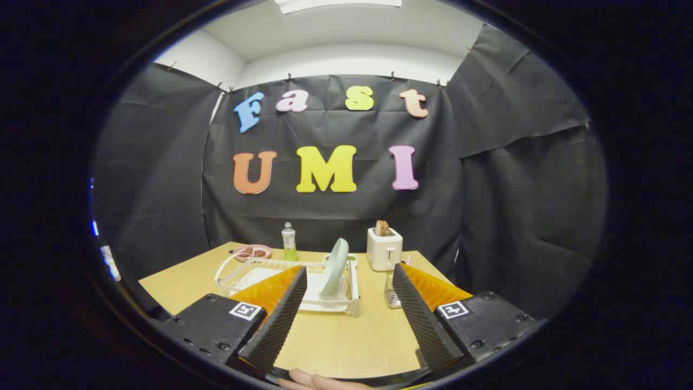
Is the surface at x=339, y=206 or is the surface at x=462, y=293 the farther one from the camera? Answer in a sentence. The surface at x=339, y=206 lies farther out.
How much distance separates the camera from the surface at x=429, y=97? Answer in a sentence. I'd say 38.9 inches.
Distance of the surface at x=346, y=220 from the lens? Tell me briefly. Somewhere near 38.5 inches.
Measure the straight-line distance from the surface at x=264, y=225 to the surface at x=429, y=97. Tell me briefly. About 59.8 inches.
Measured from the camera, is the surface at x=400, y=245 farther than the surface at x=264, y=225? No
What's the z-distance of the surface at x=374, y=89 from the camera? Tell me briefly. Depth: 39.6 inches.
